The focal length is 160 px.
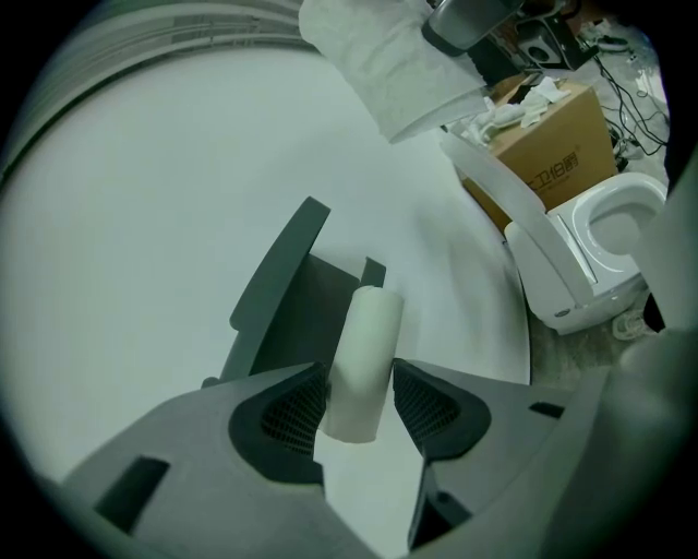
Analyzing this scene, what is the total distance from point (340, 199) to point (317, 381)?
262 millimetres

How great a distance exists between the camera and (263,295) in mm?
87

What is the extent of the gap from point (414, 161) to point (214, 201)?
0.579m

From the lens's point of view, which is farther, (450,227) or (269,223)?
(450,227)

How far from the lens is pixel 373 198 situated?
0.986 ft

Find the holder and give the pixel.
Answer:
(287, 294)

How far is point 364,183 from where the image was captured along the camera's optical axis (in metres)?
0.304

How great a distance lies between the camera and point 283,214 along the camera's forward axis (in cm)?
20.3

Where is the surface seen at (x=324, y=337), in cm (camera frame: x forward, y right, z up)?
(18.3, -3.3, -6.8)

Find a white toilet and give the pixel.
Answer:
[611, 240]

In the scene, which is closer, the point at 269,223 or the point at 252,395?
the point at 252,395

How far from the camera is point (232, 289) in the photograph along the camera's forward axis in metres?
0.150

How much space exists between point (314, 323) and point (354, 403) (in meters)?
0.109

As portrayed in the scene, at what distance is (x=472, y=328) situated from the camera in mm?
344

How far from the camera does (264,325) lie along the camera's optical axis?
8.2 centimetres

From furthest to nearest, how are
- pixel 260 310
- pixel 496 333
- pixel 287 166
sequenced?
pixel 496 333 > pixel 287 166 > pixel 260 310

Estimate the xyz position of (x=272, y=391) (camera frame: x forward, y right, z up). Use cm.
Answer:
(5.2, -3.1, -4.3)

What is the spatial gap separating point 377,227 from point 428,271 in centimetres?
13.3

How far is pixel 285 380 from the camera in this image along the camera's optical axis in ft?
0.202

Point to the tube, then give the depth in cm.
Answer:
[363, 351], 9.1 cm
